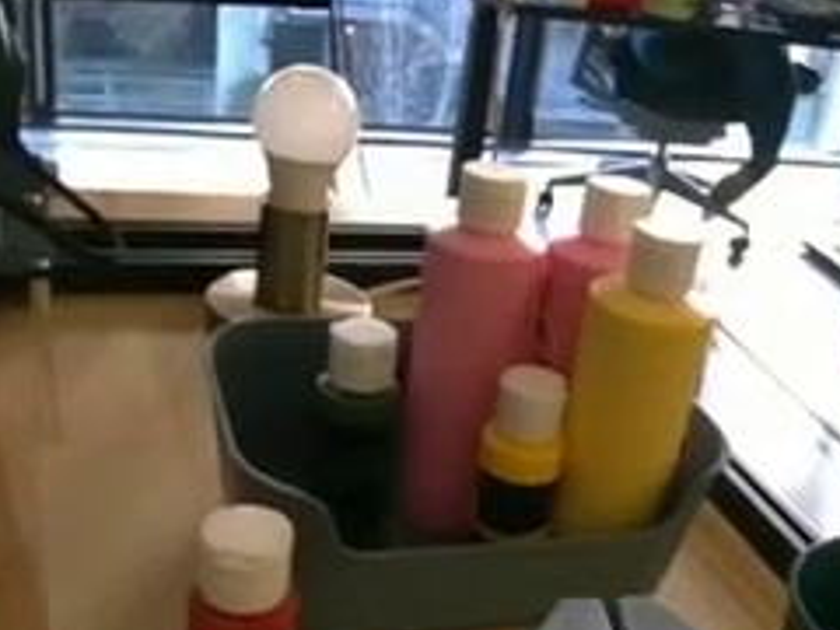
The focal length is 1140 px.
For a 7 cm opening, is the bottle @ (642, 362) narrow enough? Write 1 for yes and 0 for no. 1
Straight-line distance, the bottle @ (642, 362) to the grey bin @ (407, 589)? About 12.5 cm.
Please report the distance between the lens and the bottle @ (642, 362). I'd estimate 43.2 cm.
